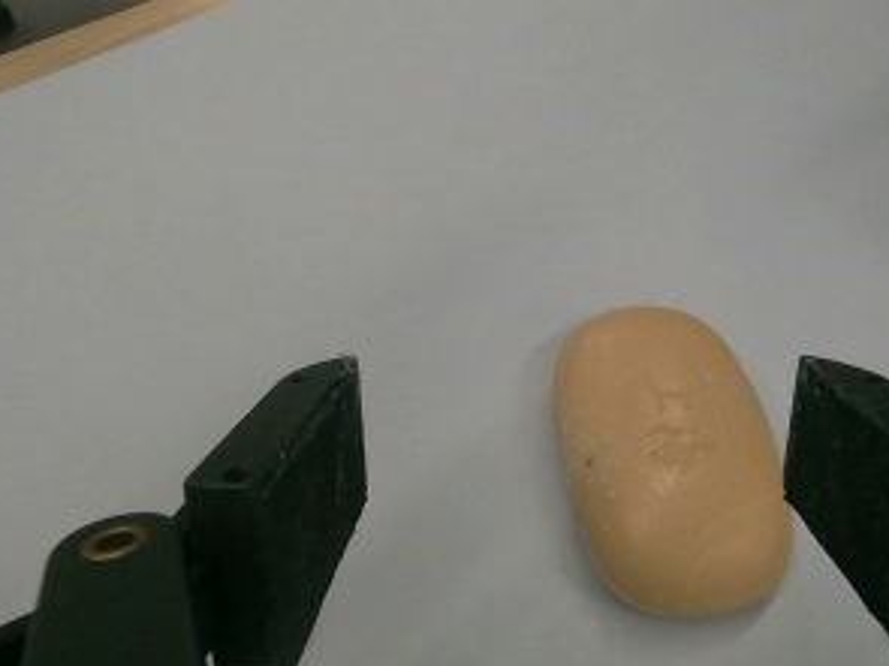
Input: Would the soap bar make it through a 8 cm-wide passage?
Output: yes
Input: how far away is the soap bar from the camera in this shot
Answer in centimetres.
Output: ~16.8 cm
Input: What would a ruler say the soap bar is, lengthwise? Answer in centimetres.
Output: ~8.8 cm
